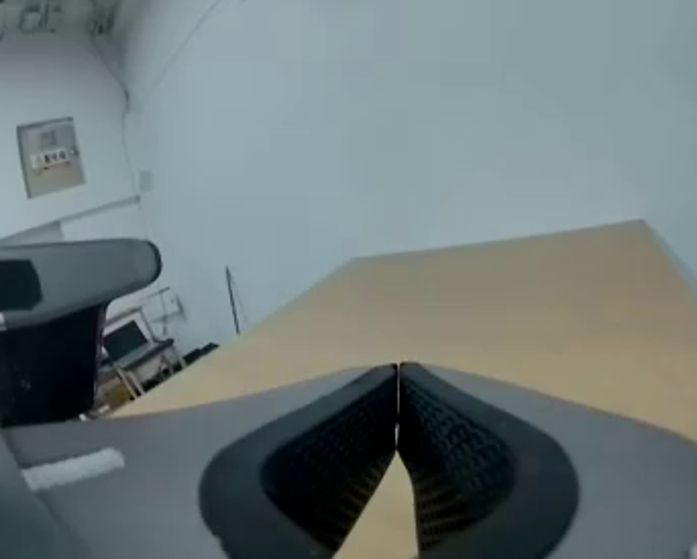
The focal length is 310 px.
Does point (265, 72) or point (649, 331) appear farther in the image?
point (265, 72)

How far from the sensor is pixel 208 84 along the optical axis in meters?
1.540

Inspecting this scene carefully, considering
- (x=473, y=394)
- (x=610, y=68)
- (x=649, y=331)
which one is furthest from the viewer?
(x=610, y=68)

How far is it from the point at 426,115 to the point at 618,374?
924 mm

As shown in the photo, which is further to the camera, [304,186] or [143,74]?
[143,74]

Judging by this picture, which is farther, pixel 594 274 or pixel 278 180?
pixel 278 180

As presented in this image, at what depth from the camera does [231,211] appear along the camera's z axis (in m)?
1.817

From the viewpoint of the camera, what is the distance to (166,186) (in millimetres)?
2278

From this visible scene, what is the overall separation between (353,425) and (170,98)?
99.44 inches

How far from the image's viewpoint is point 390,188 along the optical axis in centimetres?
113.0

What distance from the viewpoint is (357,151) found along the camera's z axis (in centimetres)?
114.3

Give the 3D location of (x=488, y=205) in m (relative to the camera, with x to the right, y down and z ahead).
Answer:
(0.464, -0.240, 0.937)

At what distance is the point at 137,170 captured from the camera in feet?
8.474

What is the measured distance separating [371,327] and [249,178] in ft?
4.039

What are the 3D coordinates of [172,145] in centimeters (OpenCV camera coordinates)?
(-131.6, -90.5, 201.7)

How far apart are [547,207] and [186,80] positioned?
2.158 metres

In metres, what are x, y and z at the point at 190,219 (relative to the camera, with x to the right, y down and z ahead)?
(-1.168, -0.402, 2.180)

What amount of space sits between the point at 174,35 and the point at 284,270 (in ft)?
5.790

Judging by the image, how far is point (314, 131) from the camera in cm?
122.4

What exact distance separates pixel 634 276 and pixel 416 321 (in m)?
0.497

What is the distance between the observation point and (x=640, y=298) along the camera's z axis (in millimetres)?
431

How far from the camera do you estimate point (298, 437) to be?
0.073 m

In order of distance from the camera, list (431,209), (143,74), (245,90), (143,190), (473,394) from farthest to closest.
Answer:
(143,190), (143,74), (245,90), (431,209), (473,394)
